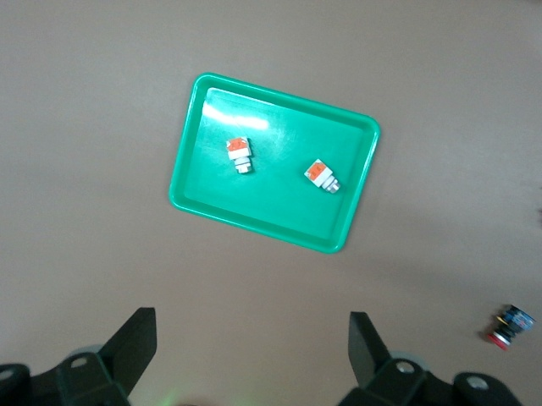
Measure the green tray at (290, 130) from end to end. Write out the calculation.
Physical size ≈ 33.8 cm
Edges: (181, 136), (361, 189)
Apparent size = √((361 − 181)² + (189 − 136)²) = 188 px
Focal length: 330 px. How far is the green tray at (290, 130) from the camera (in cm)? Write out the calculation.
Depth = focal length × physical size ÷ apparent size = 330 × 33.8 ÷ 188 = 59.3 cm
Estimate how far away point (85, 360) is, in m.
0.10
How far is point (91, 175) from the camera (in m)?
0.64
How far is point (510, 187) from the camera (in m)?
0.58
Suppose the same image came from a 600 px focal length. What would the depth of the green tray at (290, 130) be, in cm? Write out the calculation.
Depth = focal length × physical size ÷ apparent size = 600 × 33.8 ÷ 188 = 107.9 cm
